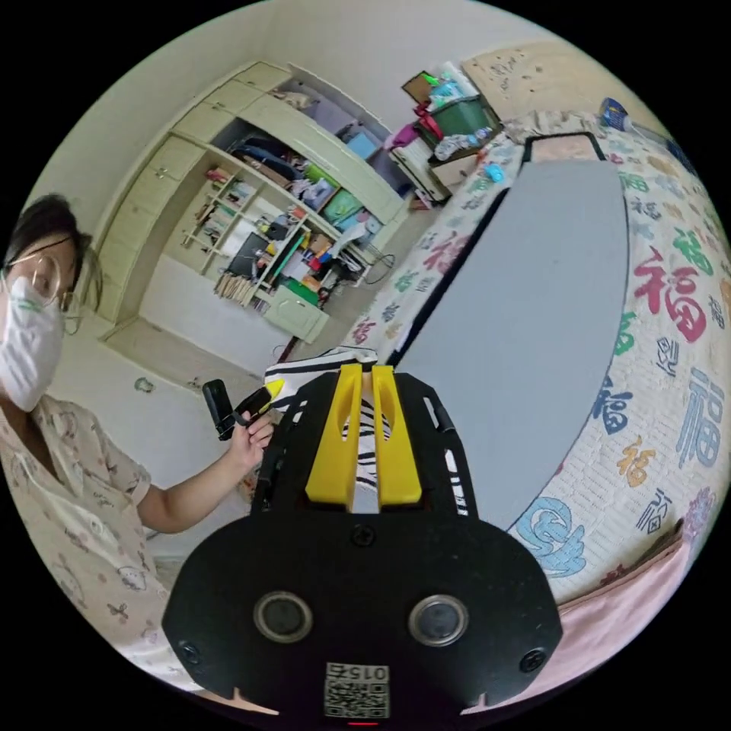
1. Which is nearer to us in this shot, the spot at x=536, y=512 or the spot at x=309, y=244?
spot at x=536, y=512
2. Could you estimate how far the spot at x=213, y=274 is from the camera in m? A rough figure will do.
2.8
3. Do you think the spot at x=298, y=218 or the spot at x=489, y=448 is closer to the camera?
spot at x=489, y=448
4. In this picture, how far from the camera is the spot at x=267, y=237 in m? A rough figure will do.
2.7
